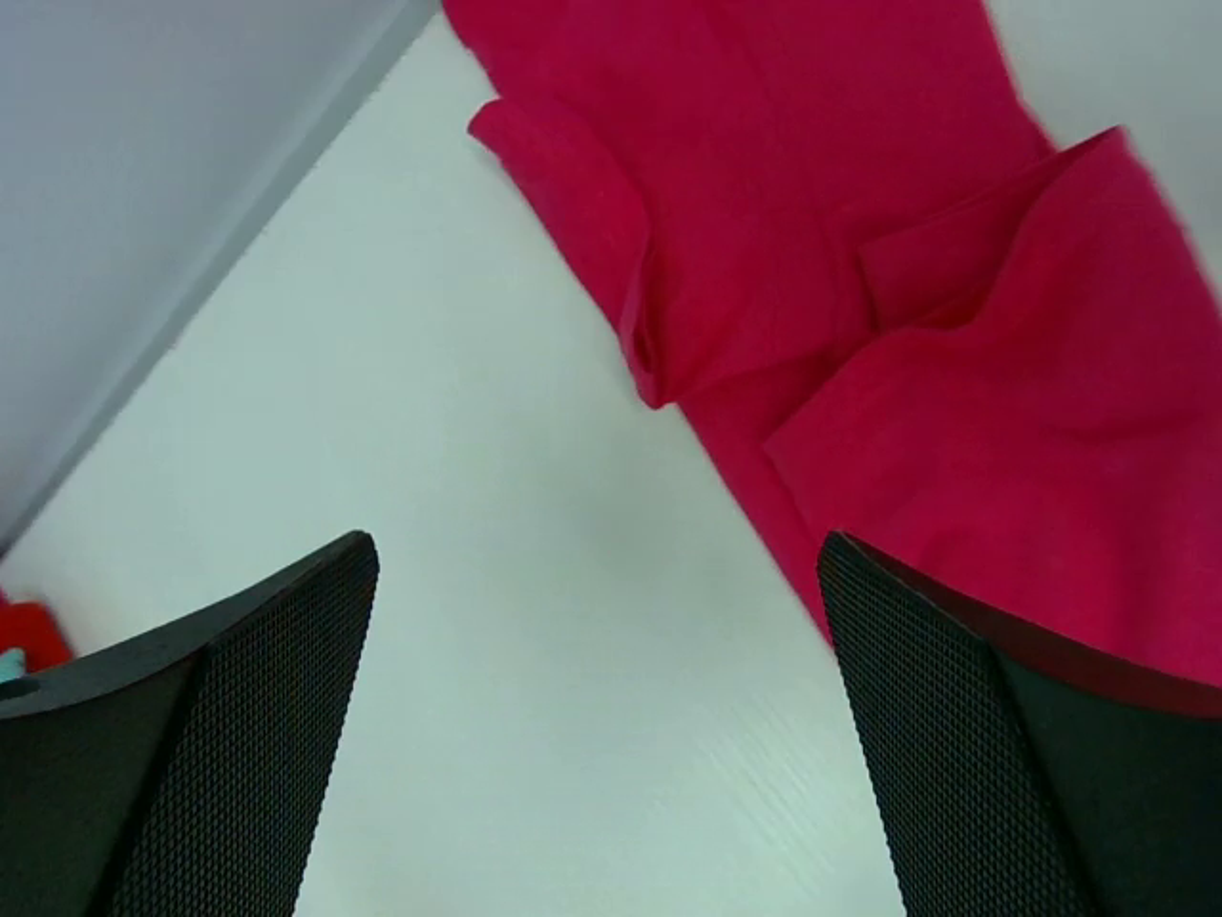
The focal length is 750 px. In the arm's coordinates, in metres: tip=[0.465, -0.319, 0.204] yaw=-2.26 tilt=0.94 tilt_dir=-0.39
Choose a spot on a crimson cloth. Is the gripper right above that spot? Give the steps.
Crimson cloth: pixel (930, 335)
Where the gripper would land: (760, 508)
Gap right in the image ≈ 0.066 m
Gap up in the image ≈ 0.066 m
Image right, in the arm's axes = (cos(yaw), sin(yaw)) = (cos(-2.26), sin(-2.26)) = (-0.636, -0.772)
Image up, in the arm's axes = (-sin(yaw), cos(yaw)) = (0.772, -0.636)
Move = gap right × image right + gap up × image up = 0.066 × (-0.636, -0.772) + 0.066 × (0.772, -0.636) = (0.009, -0.093) m
Goal = tip + move = (0.465, -0.319) + (0.009, -0.093) = (0.474, -0.412) m
Distance to move = √(0.009² + (-0.093)²) = 0.093 m
Lined up (within 0.02 m)? 0.093 ≥ 0.02, so no
